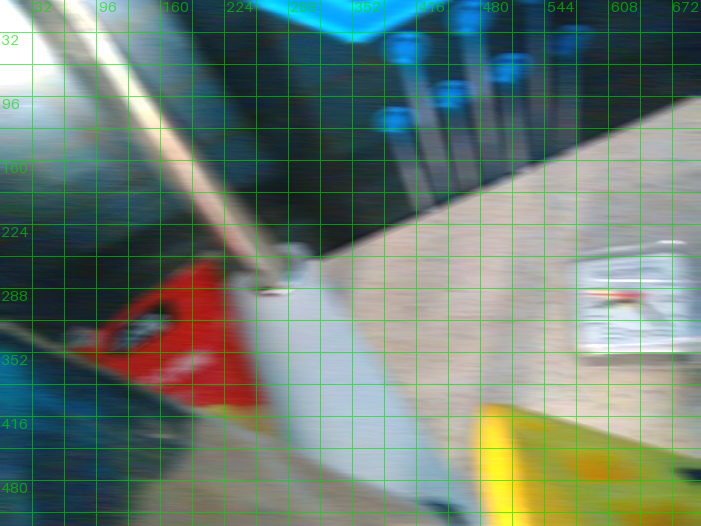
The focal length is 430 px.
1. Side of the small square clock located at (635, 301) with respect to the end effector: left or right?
Right
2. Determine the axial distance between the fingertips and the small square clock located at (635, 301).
Around 11.8 cm
